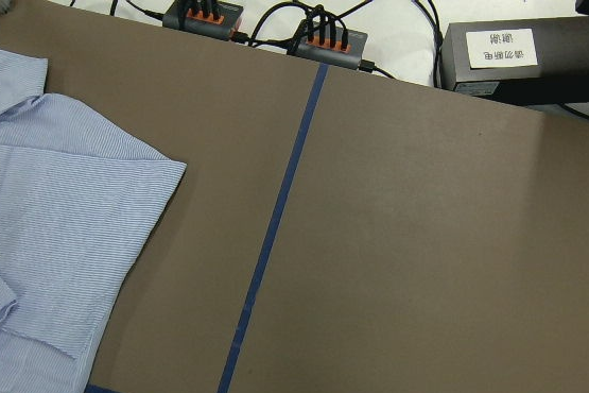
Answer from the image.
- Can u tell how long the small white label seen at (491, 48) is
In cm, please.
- about 7.9 cm
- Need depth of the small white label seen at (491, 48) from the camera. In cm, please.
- about 58.7 cm
